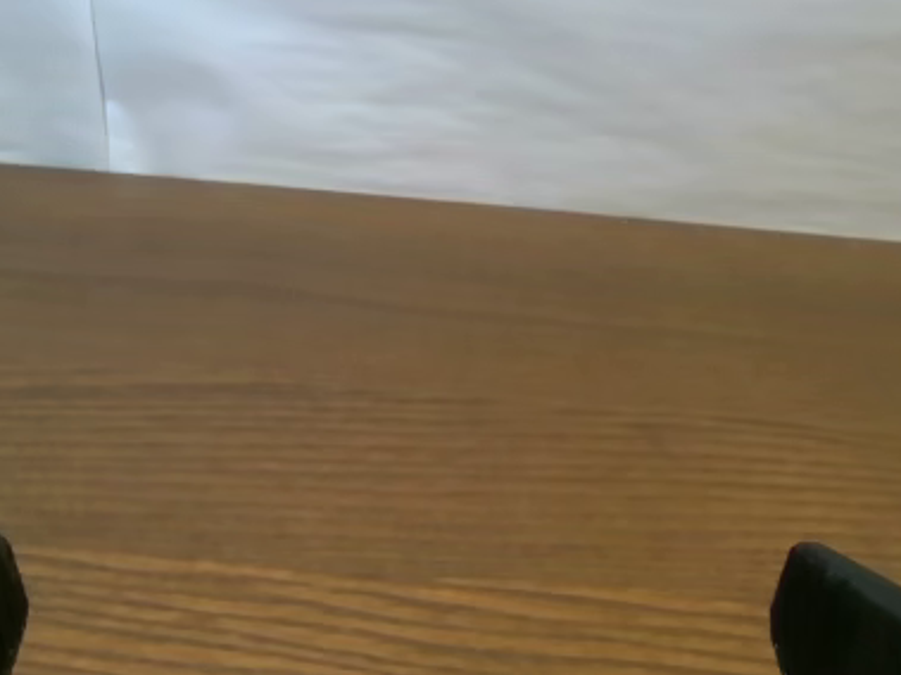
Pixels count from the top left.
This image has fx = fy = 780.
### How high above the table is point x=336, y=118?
62 mm

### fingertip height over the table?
171 mm

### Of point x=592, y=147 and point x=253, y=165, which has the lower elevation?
Point x=253, y=165

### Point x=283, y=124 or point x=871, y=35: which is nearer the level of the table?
Point x=283, y=124

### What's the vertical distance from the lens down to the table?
251 mm

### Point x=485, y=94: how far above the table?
90 mm

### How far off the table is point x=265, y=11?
136 mm

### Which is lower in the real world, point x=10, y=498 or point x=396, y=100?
Point x=10, y=498

